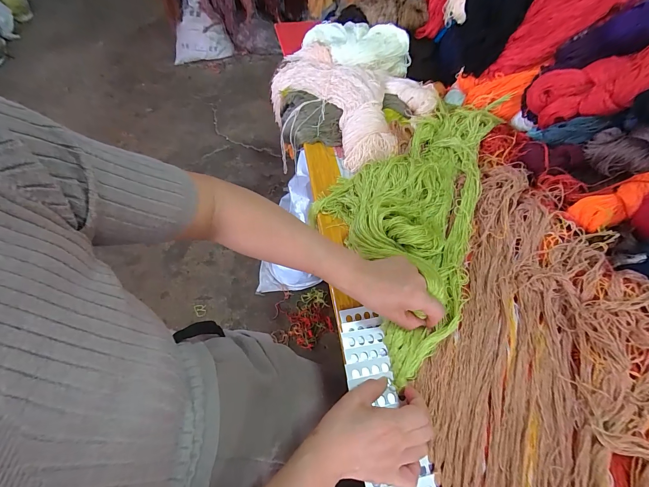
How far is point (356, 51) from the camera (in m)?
0.75
